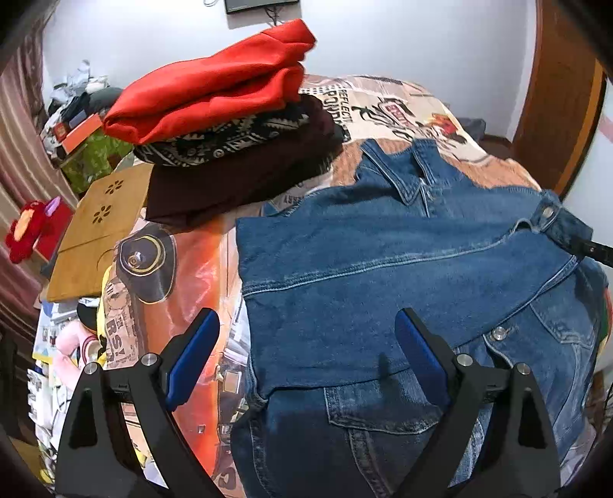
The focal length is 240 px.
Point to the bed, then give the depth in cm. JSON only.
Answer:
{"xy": [383, 111], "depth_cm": 54.7}

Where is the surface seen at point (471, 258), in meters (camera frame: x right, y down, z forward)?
(0.187, 0.013, 0.219)

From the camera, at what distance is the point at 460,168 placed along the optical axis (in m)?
0.367

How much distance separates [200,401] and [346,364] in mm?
160

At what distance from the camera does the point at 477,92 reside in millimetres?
1149

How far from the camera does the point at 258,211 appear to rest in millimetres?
329

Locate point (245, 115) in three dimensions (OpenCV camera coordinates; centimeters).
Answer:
(-5.9, -13.0, 20.0)

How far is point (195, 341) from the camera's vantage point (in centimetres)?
8.3

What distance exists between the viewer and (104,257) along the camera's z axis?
394 millimetres

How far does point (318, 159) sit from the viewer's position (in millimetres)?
338

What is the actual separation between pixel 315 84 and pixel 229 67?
21.38 inches

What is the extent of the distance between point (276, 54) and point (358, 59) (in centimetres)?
134.6

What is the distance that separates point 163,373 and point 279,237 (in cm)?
21.3

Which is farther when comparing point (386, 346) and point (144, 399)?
point (386, 346)

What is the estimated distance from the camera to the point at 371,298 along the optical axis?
0.202 metres

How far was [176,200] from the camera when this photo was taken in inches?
10.36

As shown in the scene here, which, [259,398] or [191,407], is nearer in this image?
[259,398]

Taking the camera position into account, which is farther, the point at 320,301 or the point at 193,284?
the point at 193,284

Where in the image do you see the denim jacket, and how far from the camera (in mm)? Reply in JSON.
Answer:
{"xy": [402, 268], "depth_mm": 220}
